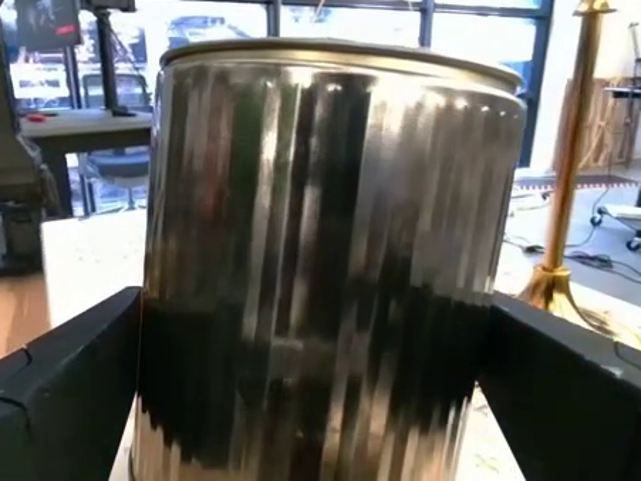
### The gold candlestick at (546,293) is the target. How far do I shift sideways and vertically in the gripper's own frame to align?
right by 9.3 cm, down by 2.8 cm

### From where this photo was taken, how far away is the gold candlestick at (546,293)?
17.0 cm

